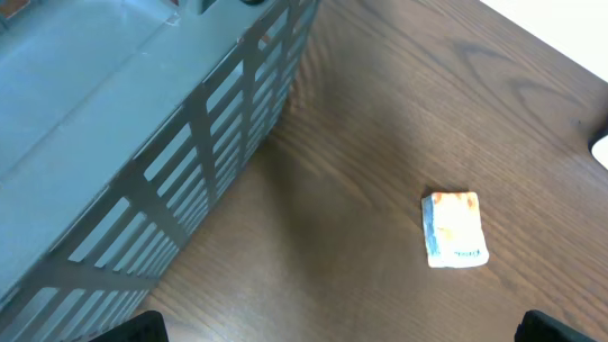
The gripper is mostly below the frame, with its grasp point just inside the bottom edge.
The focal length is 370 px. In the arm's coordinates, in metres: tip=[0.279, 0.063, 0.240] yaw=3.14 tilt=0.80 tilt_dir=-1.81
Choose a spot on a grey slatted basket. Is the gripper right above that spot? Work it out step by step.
Grey slatted basket: at (64, 297)
Spot straight below the gripper: (270, 325)
Error right in the picture ≈ -0.093 m
Error up in the picture ≈ 0.011 m
Picture right, in the arm's axes = (cos(yaw), sin(yaw)) = (cos(3.14), sin(3.14)) = (-1.000, 0.002)
Picture up, in the arm's axes = (-sin(yaw), cos(yaw)) = (-0.002, -1.000)
Move = error right × picture right + error up × picture up = -0.093 × (-1.000, 0.002) + 0.011 × (-0.002, -1.000) = (0.093, -0.011) m
Target = tip + move = (0.279, 0.063) + (0.093, -0.011) = (0.372, 0.052) m
Distance to move = √(0.093² + (-0.011)²) = 0.094 m
Lined up (within 0.02 m)? 0.094 ≥ 0.02, so no
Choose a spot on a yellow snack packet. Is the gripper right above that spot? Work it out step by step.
Yellow snack packet: at (456, 251)
Spot straight below the gripper: (270, 325)
Error right in the picture ≈ 0.175 m
Error up in the picture ≈ 0.071 m
Picture right, in the arm's axes = (cos(yaw), sin(yaw)) = (cos(3.14), sin(3.14)) = (-1.000, 0.002)
Picture up, in the arm's axes = (-sin(yaw), cos(yaw)) = (-0.002, -1.000)
Move = error right × picture right + error up × picture up = 0.175 × (-1.000, 0.002) + 0.071 × (-0.002, -1.000) = (-0.175, -0.071) m
Target = tip + move = (0.279, 0.063) + (-0.175, -0.071) = (0.104, -0.008) m
Distance to move = √((-0.175)² + (-0.071)²) = 0.189 m
Lined up (within 0.02 m)? 0.189 ≥ 0.02, so no
